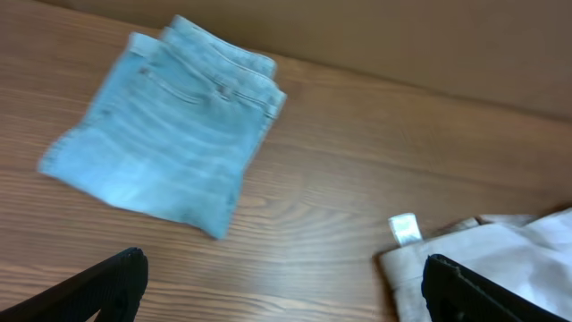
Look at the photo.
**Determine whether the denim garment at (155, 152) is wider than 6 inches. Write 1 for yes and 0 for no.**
1

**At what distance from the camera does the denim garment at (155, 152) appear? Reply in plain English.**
The denim garment at (155, 152) is at a depth of 37.4 centimeters.

